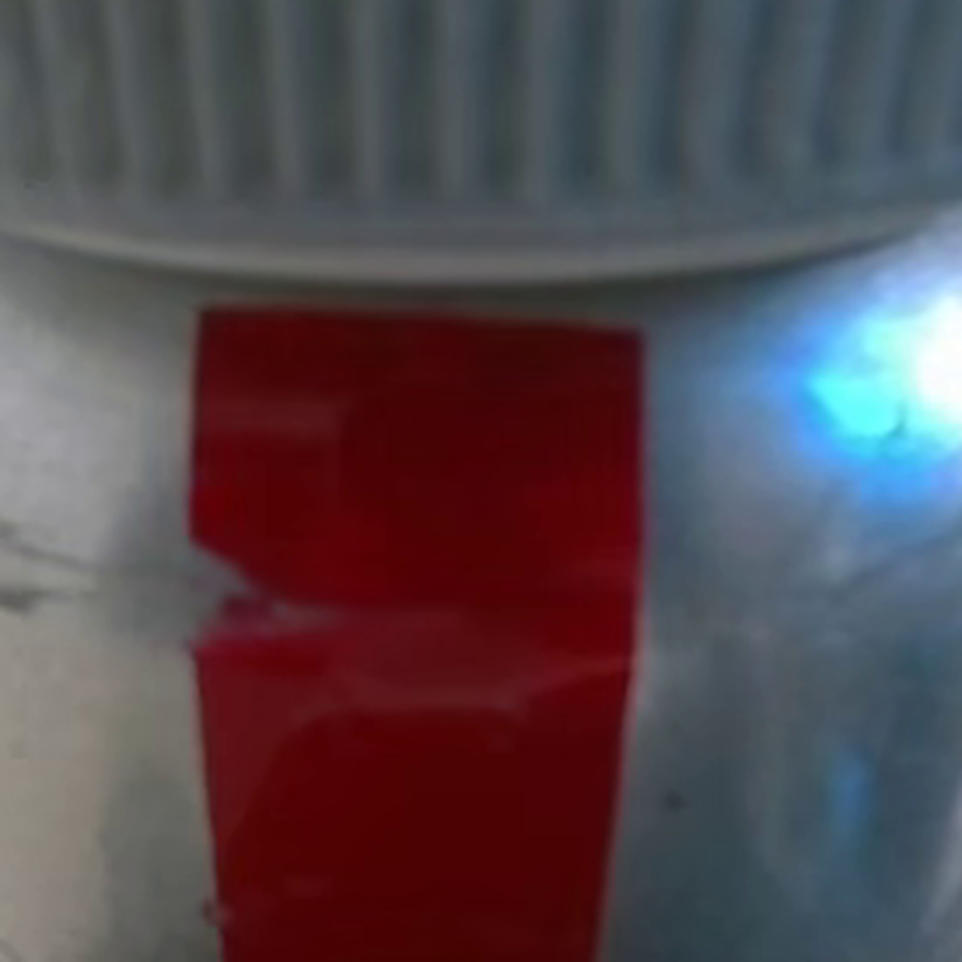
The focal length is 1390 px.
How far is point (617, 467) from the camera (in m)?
0.050
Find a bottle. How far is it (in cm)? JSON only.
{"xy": [477, 337], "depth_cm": 4.9}
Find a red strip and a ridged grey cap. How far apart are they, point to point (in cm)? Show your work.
Red strip: pixel (421, 484), depth: about 5.0 cm
Ridged grey cap: pixel (295, 12), depth: about 4.4 cm
Difference across the image: about 1.5 cm
Depth difference = 5.0 - 4.4 = 0.6 cm
Distance = sqrt(difference across the image^2 + depth difference^2) = sqrt(1.5^2 + 0.6^2) = 1.6 cm
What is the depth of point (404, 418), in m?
0.049
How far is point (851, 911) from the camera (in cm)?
6.1
